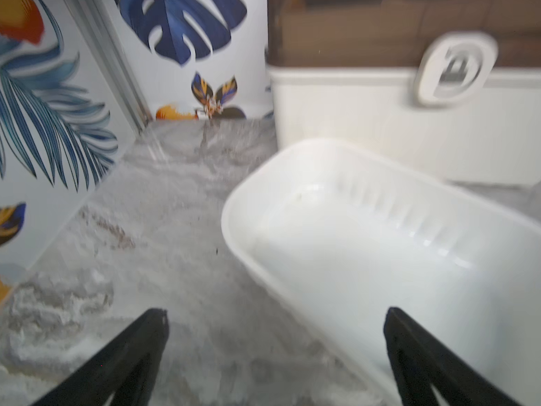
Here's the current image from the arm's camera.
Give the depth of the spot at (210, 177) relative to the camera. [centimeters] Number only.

31.8

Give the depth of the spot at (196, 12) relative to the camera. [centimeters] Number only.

34.0

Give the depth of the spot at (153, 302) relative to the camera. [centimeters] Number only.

21.7

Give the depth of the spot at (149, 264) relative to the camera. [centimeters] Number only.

24.1

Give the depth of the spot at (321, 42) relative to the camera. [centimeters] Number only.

19.7

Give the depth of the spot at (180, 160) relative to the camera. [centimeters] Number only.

35.1

